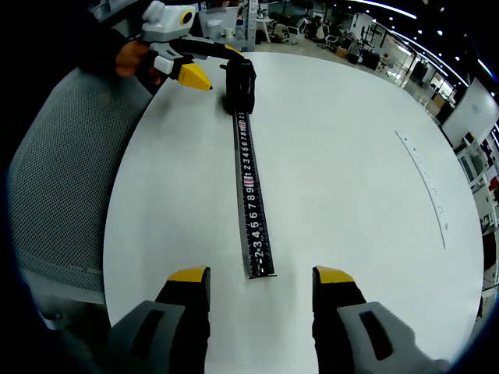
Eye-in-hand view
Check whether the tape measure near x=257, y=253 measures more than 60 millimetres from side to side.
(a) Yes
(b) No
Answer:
b
